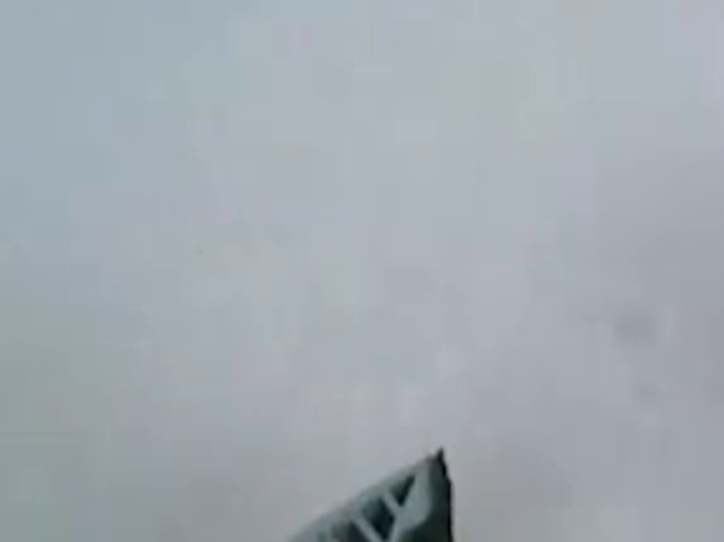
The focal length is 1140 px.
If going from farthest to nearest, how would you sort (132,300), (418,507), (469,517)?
(132,300) > (469,517) > (418,507)

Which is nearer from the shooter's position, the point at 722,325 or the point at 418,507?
the point at 418,507

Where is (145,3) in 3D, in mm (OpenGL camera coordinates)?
(-51, 64, -283)

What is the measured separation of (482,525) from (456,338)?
37 millimetres

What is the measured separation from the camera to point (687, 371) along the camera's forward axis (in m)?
0.20

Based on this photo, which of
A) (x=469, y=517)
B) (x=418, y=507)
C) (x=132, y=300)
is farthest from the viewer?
(x=132, y=300)

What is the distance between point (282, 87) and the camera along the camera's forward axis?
260mm

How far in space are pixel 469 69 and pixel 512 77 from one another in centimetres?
1.0

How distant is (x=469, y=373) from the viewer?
0.21 metres

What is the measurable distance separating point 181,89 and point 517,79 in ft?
0.25

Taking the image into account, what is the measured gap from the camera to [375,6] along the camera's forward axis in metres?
0.27

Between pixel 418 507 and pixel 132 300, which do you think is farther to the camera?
pixel 132 300

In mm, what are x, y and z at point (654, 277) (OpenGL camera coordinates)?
(56, -1, -215)

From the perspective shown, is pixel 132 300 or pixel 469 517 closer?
pixel 469 517

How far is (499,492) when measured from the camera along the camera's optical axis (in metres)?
0.20

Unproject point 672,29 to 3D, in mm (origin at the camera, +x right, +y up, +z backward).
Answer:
(68, 54, -247)

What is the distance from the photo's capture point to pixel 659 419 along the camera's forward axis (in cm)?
20.0

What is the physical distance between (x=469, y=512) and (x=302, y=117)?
0.10 metres

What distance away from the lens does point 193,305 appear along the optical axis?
23.4cm

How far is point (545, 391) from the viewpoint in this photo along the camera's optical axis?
0.21 meters

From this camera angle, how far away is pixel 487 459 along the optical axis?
20.3cm

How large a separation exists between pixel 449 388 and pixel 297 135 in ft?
0.23

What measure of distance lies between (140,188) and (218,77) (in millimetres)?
33
